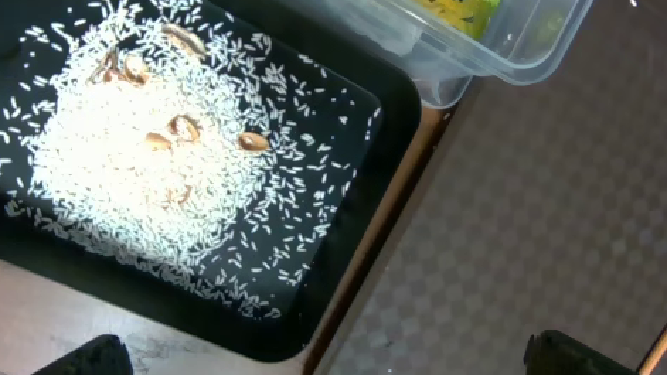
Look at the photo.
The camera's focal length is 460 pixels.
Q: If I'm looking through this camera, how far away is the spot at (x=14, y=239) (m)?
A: 0.261 metres
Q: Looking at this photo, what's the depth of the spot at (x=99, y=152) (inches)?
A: 10.6 inches
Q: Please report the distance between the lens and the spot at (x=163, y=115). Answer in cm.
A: 27.6 centimetres
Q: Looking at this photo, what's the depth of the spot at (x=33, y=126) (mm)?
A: 262 millimetres
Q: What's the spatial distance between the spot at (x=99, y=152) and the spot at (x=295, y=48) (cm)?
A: 13.4 centimetres
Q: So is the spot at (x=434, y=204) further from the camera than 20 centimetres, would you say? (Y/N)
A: Y
